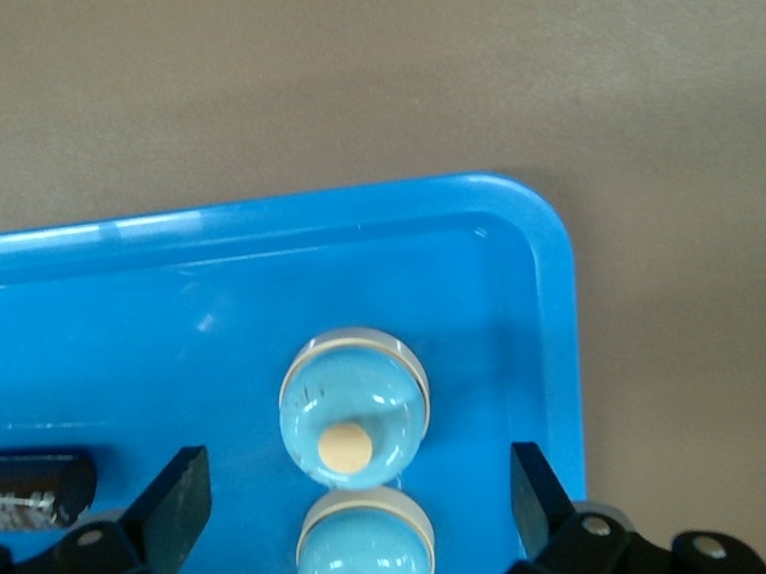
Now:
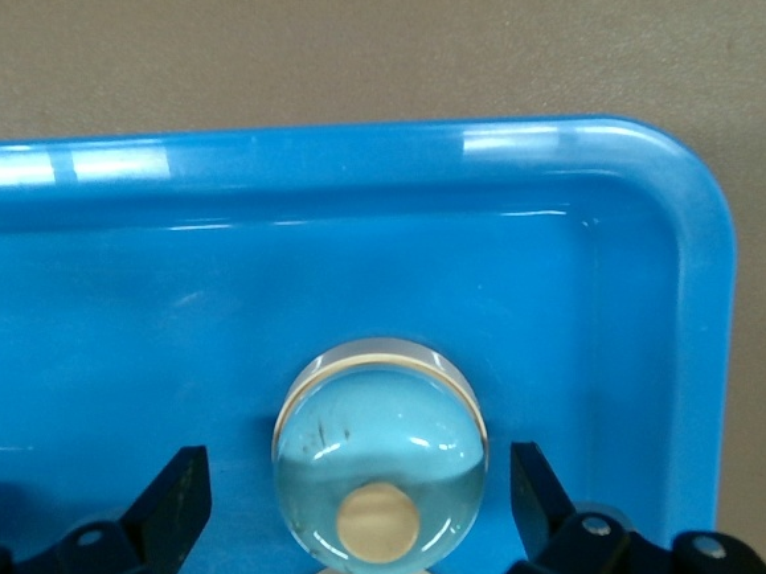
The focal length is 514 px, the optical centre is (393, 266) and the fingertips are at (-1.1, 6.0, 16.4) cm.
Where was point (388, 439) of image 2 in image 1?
[350, 394]
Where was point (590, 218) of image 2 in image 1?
[484, 234]
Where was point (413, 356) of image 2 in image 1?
[370, 338]
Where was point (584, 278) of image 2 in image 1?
[487, 275]
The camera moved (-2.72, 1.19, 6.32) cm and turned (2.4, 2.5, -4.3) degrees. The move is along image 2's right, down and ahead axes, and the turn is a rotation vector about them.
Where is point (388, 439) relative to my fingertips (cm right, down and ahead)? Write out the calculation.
In image 1: (350, 394)
Lens distortion: small
Corrected for the turn = (350, 394) rotated by (-2.4, -2.5, 4.3) degrees = (316, 413)
Disparity in x = 316 - 388 = -72 px
Pixels from centre = 316 - 393 = -77 px
Depth = (focal length * move right - pixels from centre * move ahead) / disparity = (514 * (-2.72) - (-77) * 6.32) / (-72) = (-1398.08 - (-486.64)) / (-72) = -911.44 / (-72) = 12.7 cm
Right of the camera = (x - centre x) * depth / focal length = (388 - 393) * 12.7 / 514 = -0.1 cm
Down from the camera = (y - centre y) * depth / focal length = (439 - 266) * 12.7 / 514 = 4.3 cm
Offset = (right, down, depth) - fingertips = (-0.1, 4.3, 12.7) - (-1.1, 6.0, 16.4) = (1.0, -1.7, -3.7) cm
Would closing now pinch that exact spot? no
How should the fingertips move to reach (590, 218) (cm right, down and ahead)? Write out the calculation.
In image 1: (484, 234)
Lens distortion: small
Corrected for the turn = (484, 234) rotated by (-2.4, -2.5, 4.3) degrees = (462, 262)
Disparity in x = 462 - 590 = -128 px
Pixels from centre = 462 - 393 = 69 px
Depth = (focal length * move right - pixels from centre * move ahead) / disparity = (514 * (-2.72) - 69 * 6.32) / (-128) = (-1398.08 - 436.08) / (-128) = -1834.16 / (-128) = 14.3 cm
Right of the camera = (x - centre x) * depth / focal length = (590 - 393) * 14.3 / 514 = 5.5 cm
Down from the camera = (y - centre y) * depth / focal length = (218 - 266) * 14.3 / 514 = -1.3 cm
Offset = (right, down, depth) - fingertips = (5.5, -1.3, 14.3) - (-1.1, 6.0, 16.4) = (6.6, -7.3, -2.1) cm
Would closing now pinch that exact spot? no
